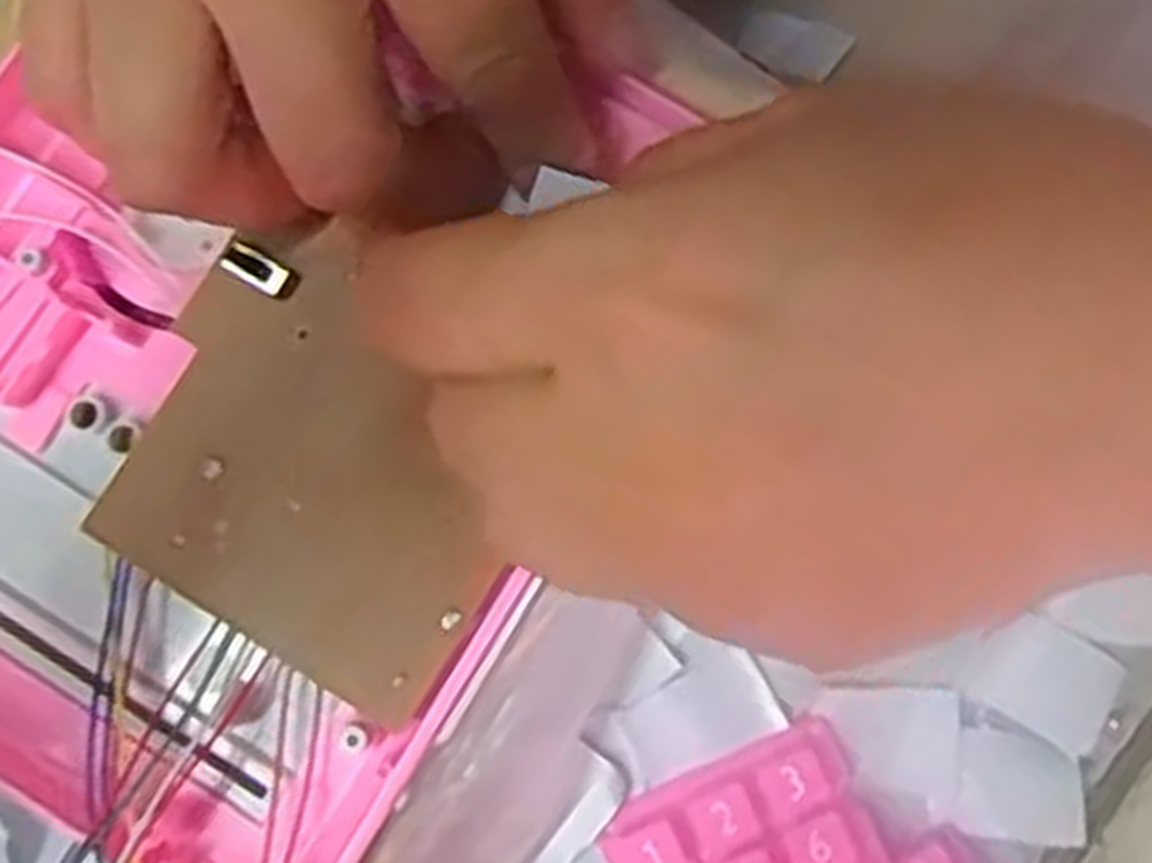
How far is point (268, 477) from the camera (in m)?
0.246
